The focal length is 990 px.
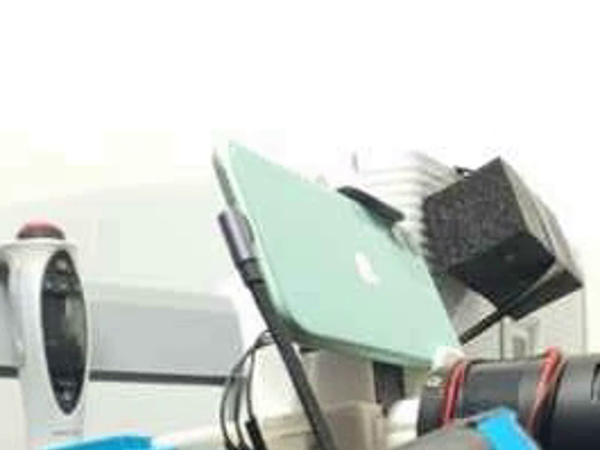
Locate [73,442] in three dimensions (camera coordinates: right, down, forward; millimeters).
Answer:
(-101, 99, 452)

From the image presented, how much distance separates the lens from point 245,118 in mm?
1057

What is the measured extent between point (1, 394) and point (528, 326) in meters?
0.388

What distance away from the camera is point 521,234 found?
50.5 cm

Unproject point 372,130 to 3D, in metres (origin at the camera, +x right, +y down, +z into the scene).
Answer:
(0.071, -0.092, 0.970)

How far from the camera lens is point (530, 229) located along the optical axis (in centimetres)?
50.8

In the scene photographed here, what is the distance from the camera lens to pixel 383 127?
0.965m

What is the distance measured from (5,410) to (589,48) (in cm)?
56.4

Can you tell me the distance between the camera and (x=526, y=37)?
2.939 ft

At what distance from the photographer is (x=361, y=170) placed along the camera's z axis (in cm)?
57.9

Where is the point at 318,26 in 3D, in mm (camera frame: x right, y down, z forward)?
(20, -200, 1024)

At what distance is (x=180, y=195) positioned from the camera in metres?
0.640

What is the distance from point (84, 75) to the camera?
113.9cm

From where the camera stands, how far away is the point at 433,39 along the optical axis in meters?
0.948
